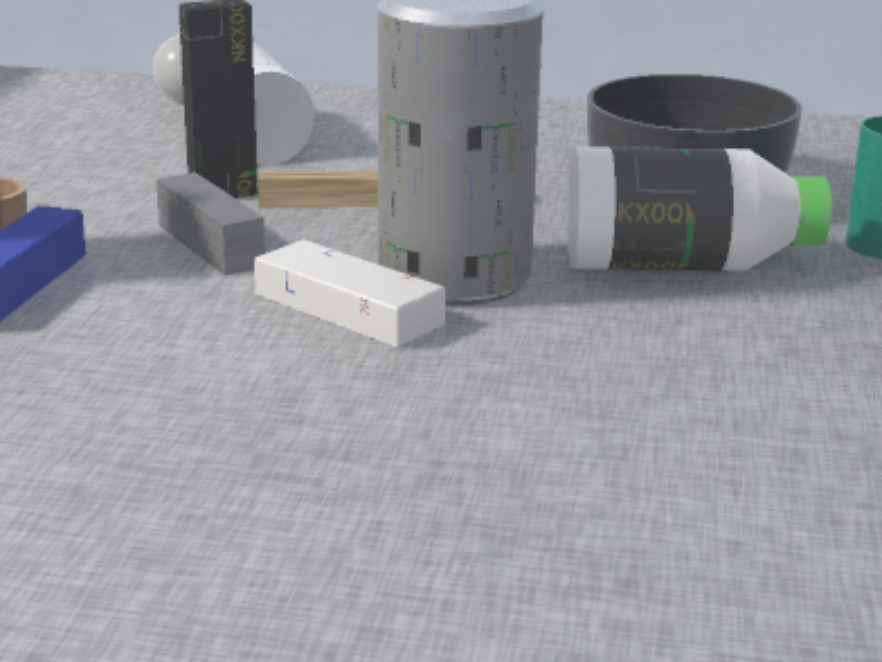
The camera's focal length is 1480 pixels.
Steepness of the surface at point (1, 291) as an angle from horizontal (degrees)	90
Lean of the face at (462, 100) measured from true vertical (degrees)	0
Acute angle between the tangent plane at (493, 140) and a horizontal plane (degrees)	90
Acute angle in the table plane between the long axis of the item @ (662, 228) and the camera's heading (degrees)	90
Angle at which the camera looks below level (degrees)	25
